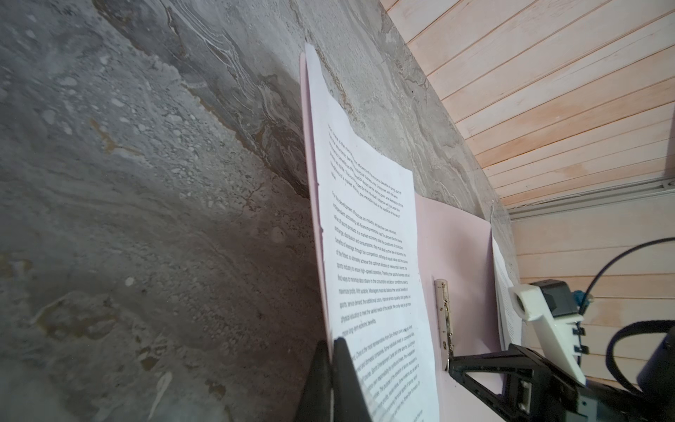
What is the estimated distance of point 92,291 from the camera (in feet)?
0.30

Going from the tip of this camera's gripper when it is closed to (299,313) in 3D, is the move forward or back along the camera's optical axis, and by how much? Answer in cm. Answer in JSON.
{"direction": "forward", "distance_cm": 6.2}

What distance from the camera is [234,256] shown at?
0.13 metres

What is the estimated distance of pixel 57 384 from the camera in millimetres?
83

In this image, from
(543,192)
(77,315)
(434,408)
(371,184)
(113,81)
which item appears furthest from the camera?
(543,192)

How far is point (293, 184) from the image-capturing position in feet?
0.57

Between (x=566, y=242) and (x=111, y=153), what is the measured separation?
1041 mm

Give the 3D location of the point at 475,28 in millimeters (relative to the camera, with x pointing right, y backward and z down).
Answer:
(246, -402, -301)

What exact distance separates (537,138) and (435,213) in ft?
1.50

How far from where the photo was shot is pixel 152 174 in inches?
4.48

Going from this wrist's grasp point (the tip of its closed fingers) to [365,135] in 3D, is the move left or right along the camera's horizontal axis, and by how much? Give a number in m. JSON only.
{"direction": "right", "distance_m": 0.038}

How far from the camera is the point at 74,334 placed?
0.09 m

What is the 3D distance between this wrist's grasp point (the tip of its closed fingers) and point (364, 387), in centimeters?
5.9

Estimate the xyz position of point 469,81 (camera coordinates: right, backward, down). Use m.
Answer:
(0.281, -0.477, -0.257)

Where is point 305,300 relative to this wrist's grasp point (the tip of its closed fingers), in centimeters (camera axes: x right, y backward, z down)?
(-1.6, -6.8, 0.2)

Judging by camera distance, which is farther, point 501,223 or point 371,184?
point 501,223

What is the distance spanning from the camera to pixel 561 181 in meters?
0.69

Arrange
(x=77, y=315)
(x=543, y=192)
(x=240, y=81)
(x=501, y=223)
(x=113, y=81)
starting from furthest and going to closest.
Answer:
(x=543, y=192) → (x=501, y=223) → (x=240, y=81) → (x=113, y=81) → (x=77, y=315)

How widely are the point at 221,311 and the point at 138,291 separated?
1.48 inches

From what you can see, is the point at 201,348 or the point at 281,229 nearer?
the point at 201,348

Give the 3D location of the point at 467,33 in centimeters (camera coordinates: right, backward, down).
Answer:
(23.6, -40.8, -29.8)

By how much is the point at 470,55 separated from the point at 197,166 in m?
0.52

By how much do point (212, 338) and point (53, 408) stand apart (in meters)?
0.05

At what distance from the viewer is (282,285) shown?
15.1cm

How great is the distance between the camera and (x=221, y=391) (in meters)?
0.12

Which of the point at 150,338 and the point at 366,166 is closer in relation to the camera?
the point at 150,338
